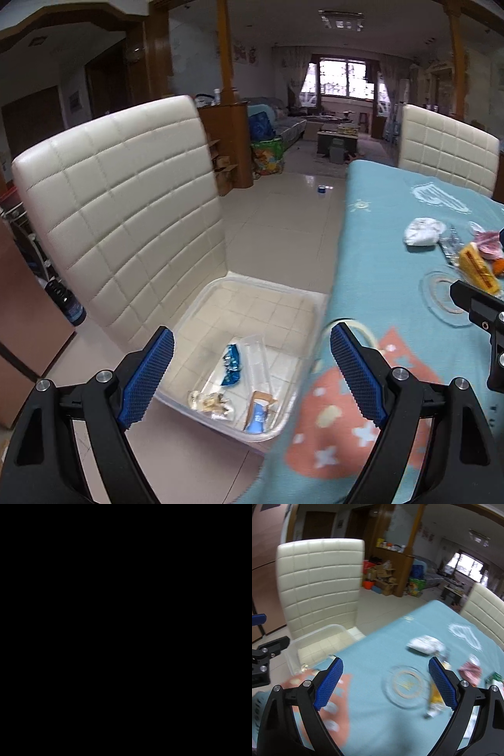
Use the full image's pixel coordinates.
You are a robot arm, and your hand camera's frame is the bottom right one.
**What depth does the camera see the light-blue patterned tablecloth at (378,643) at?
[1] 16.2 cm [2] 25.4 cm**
2

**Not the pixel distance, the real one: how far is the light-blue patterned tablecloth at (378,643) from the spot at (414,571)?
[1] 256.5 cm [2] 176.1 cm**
1

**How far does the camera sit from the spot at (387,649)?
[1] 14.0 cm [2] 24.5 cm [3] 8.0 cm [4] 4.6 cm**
2

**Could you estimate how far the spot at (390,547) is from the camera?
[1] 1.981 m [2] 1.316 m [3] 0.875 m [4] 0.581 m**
1

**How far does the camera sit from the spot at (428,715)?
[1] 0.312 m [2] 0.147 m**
2

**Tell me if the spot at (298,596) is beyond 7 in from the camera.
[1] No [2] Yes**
2

